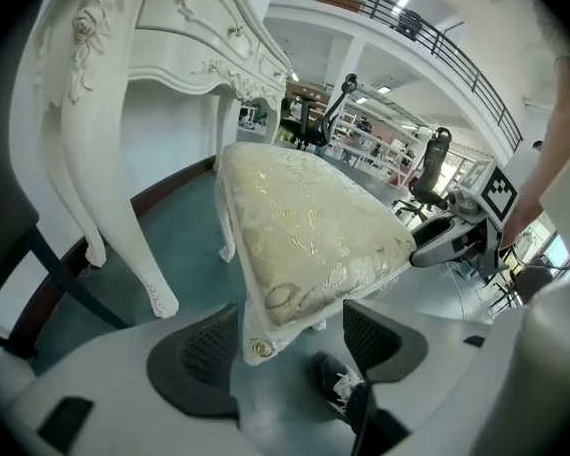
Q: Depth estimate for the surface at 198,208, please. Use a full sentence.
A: The distance between the lens and the surface at 198,208 is 0.75 metres.
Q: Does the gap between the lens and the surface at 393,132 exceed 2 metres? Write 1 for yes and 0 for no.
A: 1
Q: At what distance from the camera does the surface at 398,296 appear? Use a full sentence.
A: Judging by eye, the surface at 398,296 is 0.68 metres from the camera.
